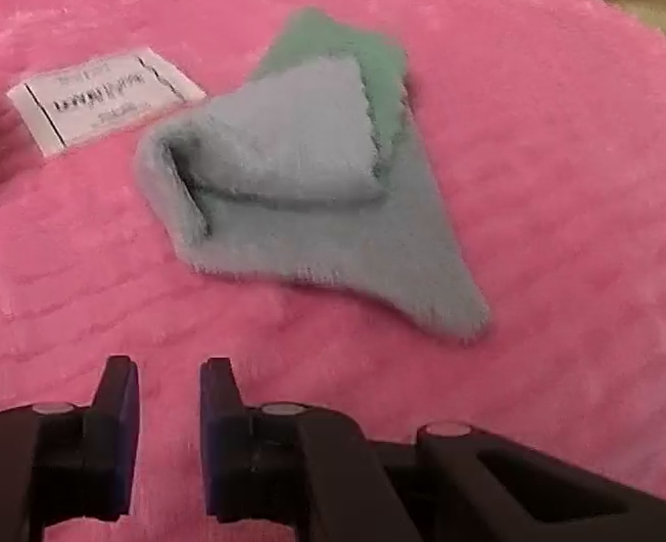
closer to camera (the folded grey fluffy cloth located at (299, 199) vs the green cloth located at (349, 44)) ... the folded grey fluffy cloth
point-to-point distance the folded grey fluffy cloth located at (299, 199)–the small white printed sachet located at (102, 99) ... 14 centimetres
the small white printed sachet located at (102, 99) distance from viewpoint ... 33 centimetres
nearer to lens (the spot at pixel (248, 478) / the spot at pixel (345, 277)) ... the spot at pixel (248, 478)
